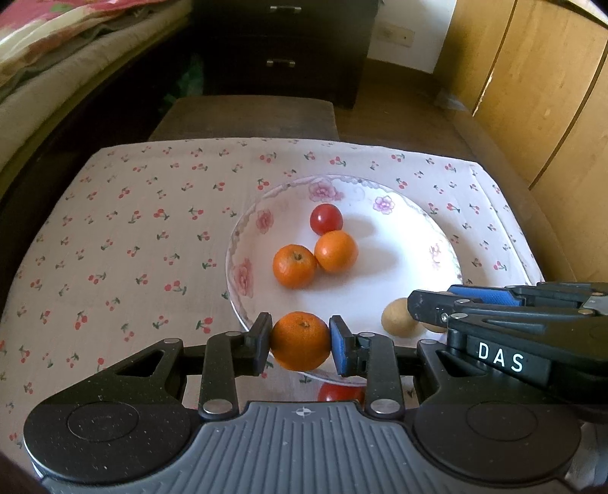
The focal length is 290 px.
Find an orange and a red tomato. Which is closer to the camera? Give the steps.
Orange: at (300, 340), depth ≈ 13.3 cm
Red tomato: at (326, 218), depth ≈ 23.1 cm
Comparison: 13.3 < 23.1
Closer: orange
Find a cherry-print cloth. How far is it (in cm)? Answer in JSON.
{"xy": [123, 268], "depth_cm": 21.4}
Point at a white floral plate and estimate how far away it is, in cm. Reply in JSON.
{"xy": [406, 252], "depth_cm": 24.3}
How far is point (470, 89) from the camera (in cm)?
83.2
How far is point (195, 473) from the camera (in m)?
0.038
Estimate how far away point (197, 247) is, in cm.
23.7
